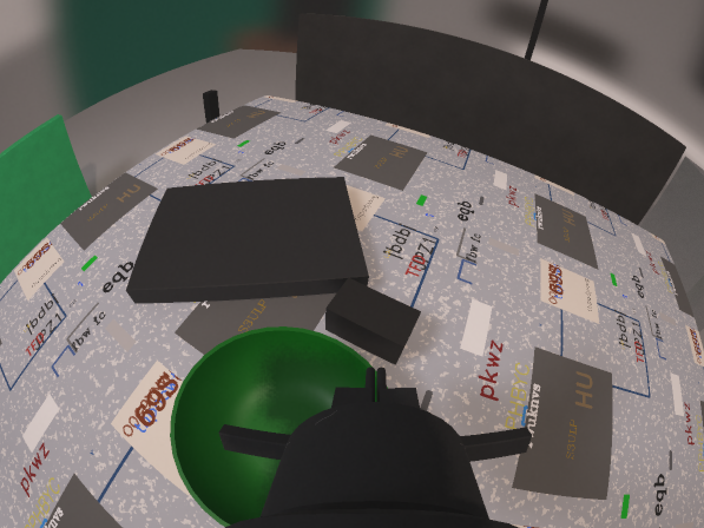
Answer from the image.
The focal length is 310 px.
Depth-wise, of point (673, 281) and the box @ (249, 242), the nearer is the box @ (249, 242).
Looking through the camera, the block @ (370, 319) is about 219 mm away.
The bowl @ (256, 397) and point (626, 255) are 529 mm apart.
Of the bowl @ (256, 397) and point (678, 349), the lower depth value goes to the bowl @ (256, 397).
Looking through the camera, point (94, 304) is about 232 mm away.
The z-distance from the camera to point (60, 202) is 1149 mm.
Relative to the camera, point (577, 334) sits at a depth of 253 mm.
